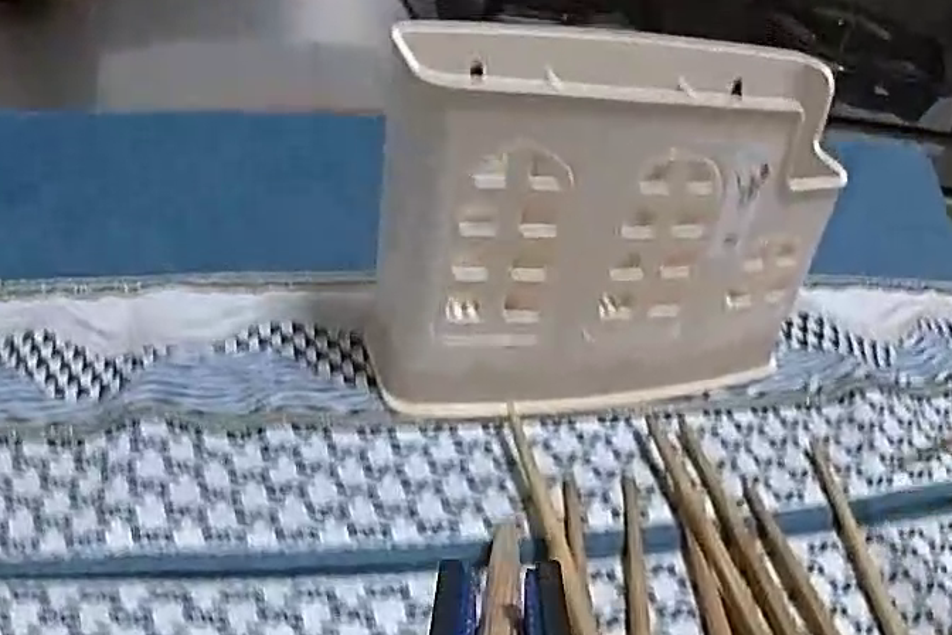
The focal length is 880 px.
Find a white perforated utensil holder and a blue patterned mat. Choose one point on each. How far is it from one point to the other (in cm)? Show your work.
White perforated utensil holder: at (601, 224), depth ≈ 31.6 cm
Blue patterned mat: at (153, 498), depth ≈ 29.2 cm
Gap across the image ≈ 18.8 cm
Depth gap = 31.6 - 29.2 = 2.4 cm
Straight-line distance = √(gap across the image² + depth gap²) = √(18.8² + 2.4²) = 19.0 cm
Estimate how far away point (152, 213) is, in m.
0.435
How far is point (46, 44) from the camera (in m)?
0.672
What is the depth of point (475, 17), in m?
0.841
